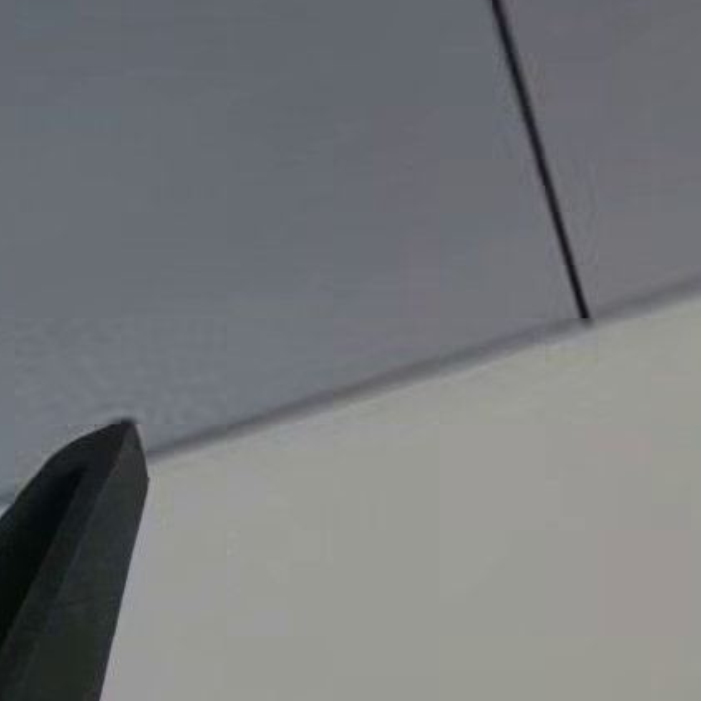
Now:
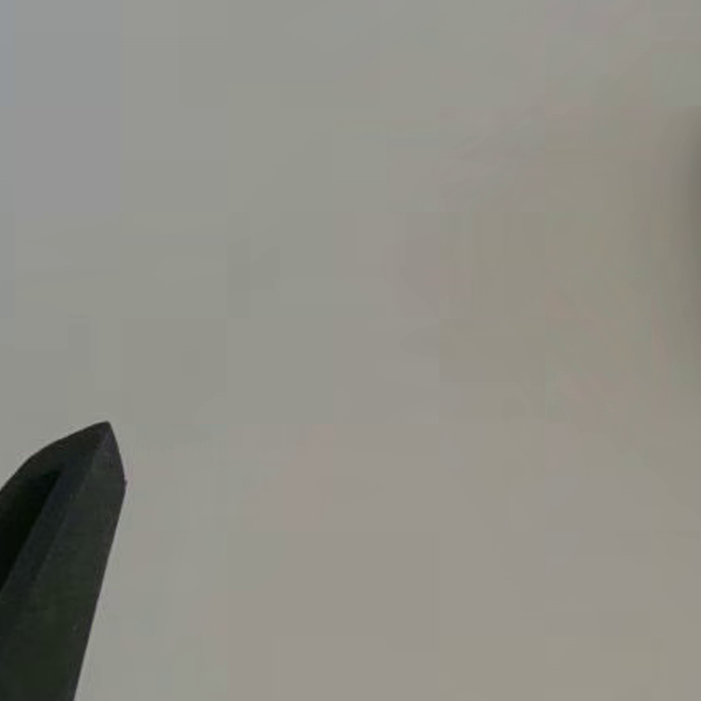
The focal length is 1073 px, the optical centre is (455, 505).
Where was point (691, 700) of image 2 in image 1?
out of view
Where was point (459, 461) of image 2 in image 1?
out of view
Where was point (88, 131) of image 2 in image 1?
out of view
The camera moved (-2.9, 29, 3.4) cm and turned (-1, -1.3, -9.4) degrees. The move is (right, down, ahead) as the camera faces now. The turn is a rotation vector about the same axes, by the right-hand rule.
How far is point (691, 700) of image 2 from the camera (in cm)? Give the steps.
Match in image 1: out of view, so can't triangulate
Depth by eye ≈ 26.2 cm
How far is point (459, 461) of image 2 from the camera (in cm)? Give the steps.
Match in image 1: out of view, so can't triangulate
Depth by eye ≈ 30.9 cm
